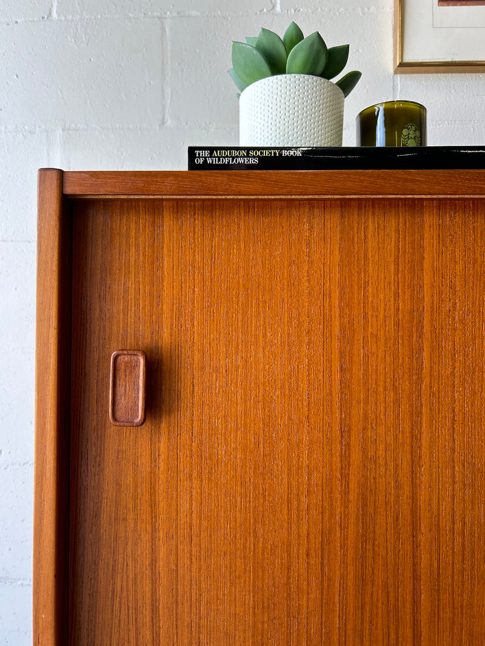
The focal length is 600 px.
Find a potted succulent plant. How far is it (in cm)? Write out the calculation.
Location: (291, 89)
Edges: (252, 38), (332, 145)
Size in pixels = √((332 - 252)² + (145 - 38)²) = 134 px
Actual size ≈ 15.5 cm
Depth = focal length × actual size / size in pixels = 600 × 15.5 / 134 = 69.4 cm
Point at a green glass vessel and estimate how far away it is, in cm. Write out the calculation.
Location: (393, 125)
Edges: (356, 127), (425, 122)
Size in pixels = √((425 - 356)² + (127 - 122)²) = 69 px
Actual size ≈ 8.3 cm
Depth = focal length × actual size / size in pixels = 600 × 8.3 / 69 = 72.2 cm
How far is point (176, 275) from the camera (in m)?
0.617
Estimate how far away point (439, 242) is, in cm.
60.8
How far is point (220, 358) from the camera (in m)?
0.613
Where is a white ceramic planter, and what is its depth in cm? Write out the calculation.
Location: (291, 112)
Edges: (239, 114), (342, 110)
Size in pixels = √((342 - 239)² + (114 - 110)²) = 103 px
Actual size ≈ 11.9 cm
Depth = focal length × actual size / size in pixels = 600 × 11.9 / 103 = 69.3 cm
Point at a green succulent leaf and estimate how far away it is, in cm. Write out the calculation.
Location: (272, 50)
Edges: (262, 29), (282, 74)
Size in pixels = √((282 - 262)² + (74 - 29)²) = 49 px
Actual size ≈ 5.8 cm
Depth = focal length × actual size / size in pixels = 600 × 5.8 / 49 = 71.0 cm
